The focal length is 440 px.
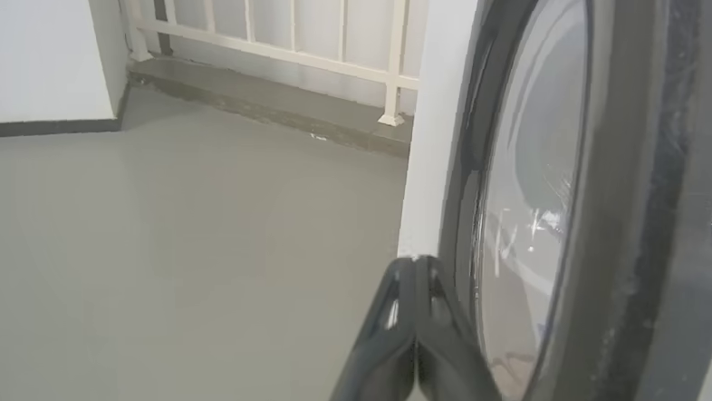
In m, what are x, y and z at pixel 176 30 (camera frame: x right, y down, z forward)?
(-0.675, -0.643, 1.813)

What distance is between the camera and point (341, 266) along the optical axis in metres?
0.996

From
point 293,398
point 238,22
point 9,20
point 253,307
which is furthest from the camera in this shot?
point 238,22

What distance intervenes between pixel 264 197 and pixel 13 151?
772 millimetres

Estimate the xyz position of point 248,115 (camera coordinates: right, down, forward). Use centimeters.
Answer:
(-39.5, -31.4, 175.1)

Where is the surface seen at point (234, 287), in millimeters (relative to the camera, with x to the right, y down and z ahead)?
(-243, 178, 924)

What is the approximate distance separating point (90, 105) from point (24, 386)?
1.019 meters

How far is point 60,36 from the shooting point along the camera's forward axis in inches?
54.50

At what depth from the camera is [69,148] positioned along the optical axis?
1.435 meters

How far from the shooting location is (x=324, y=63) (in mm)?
1550

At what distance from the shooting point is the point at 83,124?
151.3 centimetres

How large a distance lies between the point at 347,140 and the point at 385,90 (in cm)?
21.7

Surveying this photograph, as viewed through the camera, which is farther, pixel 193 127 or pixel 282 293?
pixel 193 127

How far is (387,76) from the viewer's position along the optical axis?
147.3cm

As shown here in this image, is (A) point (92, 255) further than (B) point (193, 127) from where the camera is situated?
No

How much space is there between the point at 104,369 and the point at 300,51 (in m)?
1.171

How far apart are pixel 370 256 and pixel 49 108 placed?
111.6 centimetres

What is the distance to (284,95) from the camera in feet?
5.701

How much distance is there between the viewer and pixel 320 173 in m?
1.389

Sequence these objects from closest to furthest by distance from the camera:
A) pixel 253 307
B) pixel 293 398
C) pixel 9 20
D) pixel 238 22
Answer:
pixel 293 398, pixel 253 307, pixel 9 20, pixel 238 22

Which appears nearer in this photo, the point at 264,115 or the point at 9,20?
the point at 9,20

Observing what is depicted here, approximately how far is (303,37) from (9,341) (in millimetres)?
1171

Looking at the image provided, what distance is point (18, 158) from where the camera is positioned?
1360 millimetres
